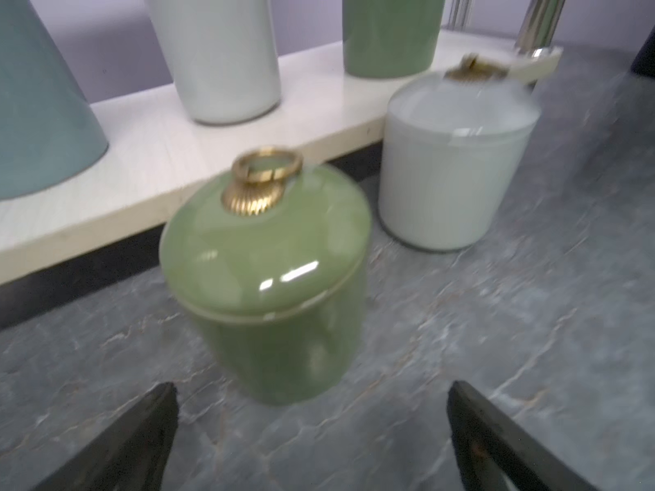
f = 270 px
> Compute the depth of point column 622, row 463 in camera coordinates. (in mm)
113 mm.
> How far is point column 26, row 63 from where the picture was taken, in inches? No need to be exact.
5 in.
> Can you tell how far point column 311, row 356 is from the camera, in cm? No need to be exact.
10 cm.
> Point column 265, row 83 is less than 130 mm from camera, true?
No.
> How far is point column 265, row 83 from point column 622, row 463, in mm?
245 mm.
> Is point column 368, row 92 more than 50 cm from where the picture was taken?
No.
